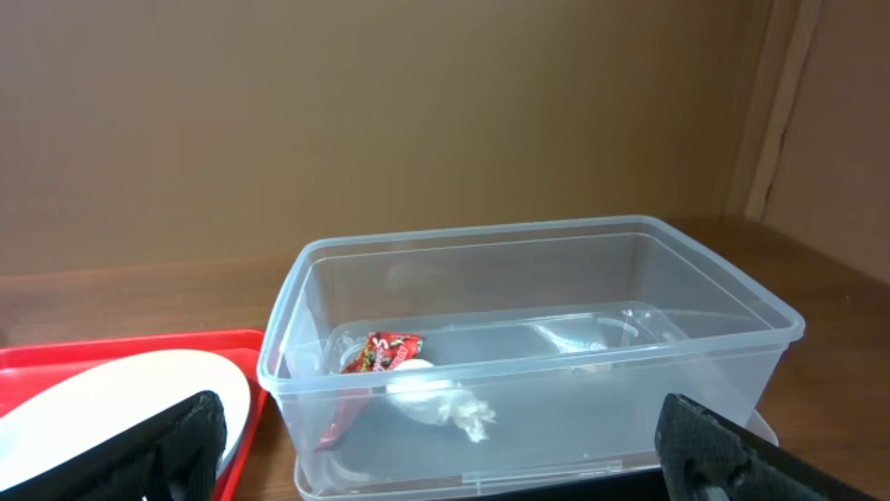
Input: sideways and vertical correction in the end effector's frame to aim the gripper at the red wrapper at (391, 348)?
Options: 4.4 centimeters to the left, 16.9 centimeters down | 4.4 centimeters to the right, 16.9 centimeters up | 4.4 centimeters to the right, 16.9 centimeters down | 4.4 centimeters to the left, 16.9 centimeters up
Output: 4.4 centimeters to the left, 16.9 centimeters down
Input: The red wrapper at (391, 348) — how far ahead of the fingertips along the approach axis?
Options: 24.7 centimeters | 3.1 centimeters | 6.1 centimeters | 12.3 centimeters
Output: 24.7 centimeters
